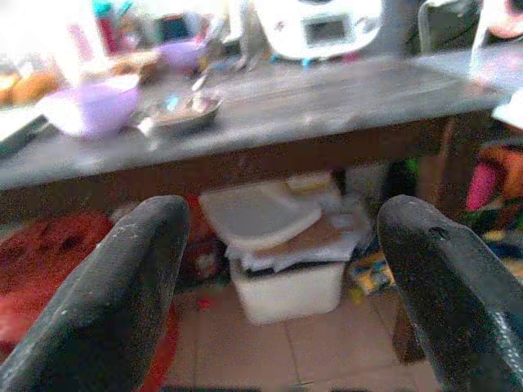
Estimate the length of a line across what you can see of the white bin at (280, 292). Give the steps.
True size ≈ 31.1 cm
Endpoints: (237, 292), (340, 293)
Size in the image = sqrt((340 - 237)^2 + (293 - 292)^2) = 103 px
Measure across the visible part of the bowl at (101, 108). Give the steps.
True size ≈ 13.3 cm
Endpoints: (49, 121), (138, 100)
Size in the image = sqrt((138 - 49)^2 + (121 - 100)^2) = 91 px
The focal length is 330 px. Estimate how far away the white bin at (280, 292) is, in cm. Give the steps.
Depth = focal length * true size / size in the image = 330 * 31.1 / 103 = 99.6 cm
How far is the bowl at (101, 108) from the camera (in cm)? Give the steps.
Depth = focal length * true size / size in the image = 330 * 13.3 / 91 = 48.2 cm
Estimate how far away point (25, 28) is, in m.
0.878
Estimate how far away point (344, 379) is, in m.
0.861
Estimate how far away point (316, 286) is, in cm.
95.9
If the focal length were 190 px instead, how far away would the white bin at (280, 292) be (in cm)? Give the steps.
Depth = focal length * true size / size in the image = 190 * 31.1 / 103 = 57.4 cm
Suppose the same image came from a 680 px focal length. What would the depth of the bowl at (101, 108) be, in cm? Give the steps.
Depth = focal length * true size / size in the image = 680 * 13.3 / 91 = 99.4 cm
